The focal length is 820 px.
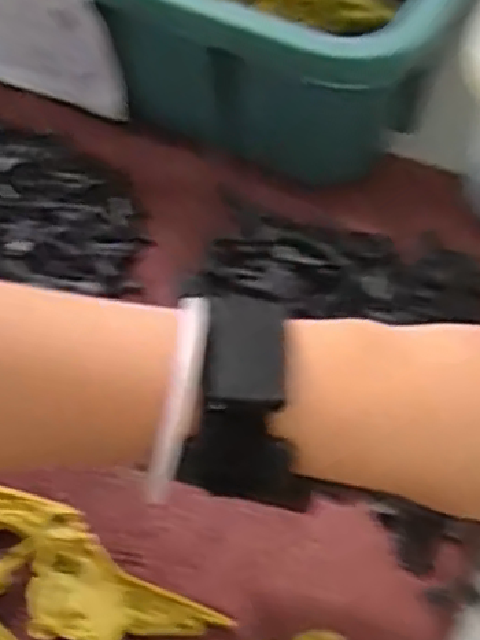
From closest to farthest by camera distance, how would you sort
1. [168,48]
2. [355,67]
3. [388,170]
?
[355,67]
[168,48]
[388,170]

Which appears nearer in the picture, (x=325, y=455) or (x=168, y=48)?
(x=325, y=455)

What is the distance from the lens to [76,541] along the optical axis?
33.5 cm

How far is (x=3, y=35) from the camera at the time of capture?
1.598ft

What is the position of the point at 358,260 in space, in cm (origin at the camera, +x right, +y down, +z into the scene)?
(5.6, -2.7, 39.5)

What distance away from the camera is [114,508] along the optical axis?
1.148 ft

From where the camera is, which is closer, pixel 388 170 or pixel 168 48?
pixel 168 48

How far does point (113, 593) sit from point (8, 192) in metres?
0.212

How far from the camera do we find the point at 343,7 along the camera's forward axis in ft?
1.357

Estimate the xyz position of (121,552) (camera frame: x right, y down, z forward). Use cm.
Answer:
(-5.1, 9.9, 33.9)

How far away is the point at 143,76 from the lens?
0.442m

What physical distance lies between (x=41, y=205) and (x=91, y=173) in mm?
34

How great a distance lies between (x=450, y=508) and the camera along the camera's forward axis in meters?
0.264

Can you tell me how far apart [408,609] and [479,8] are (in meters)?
0.263

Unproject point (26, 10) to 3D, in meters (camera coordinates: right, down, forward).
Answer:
(-0.112, -0.159, 0.456)

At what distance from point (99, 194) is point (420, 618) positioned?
261 millimetres

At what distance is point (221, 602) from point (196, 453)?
0.119 m

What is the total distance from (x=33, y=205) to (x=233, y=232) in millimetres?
101

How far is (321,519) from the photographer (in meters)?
0.348

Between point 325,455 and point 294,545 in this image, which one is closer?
point 325,455

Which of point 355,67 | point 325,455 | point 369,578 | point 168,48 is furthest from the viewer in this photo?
point 168,48

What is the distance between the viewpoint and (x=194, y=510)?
349 mm

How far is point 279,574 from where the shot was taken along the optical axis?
0.335 metres
